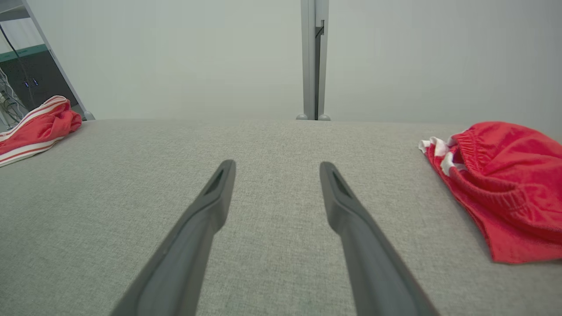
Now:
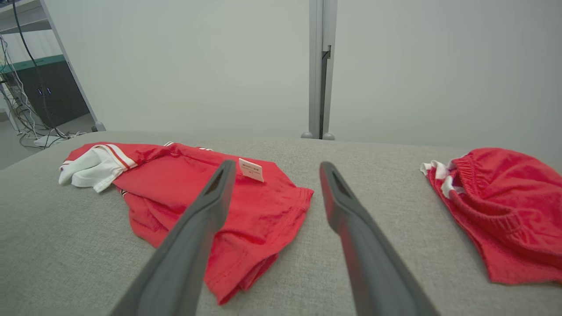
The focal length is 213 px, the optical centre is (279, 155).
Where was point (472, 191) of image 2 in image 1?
[474, 167]
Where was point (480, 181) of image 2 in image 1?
[482, 156]
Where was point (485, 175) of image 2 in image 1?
[488, 150]
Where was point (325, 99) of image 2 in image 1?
[320, 79]
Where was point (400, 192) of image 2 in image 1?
[398, 171]
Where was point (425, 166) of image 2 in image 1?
[424, 143]
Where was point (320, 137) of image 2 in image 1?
[316, 118]
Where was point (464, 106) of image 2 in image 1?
[464, 81]
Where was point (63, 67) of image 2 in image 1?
[46, 56]
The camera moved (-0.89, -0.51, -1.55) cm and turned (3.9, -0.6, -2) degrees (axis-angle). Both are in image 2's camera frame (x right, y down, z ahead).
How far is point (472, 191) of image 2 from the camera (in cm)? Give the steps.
Same point in image 1: (474, 167)
Lens distortion: too large to triangulate
Depth by eye ≈ 21.1 cm
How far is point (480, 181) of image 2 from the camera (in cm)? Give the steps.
Same point in image 1: (482, 156)
Lens distortion: too large to triangulate
Depth by eye ≈ 22.2 cm
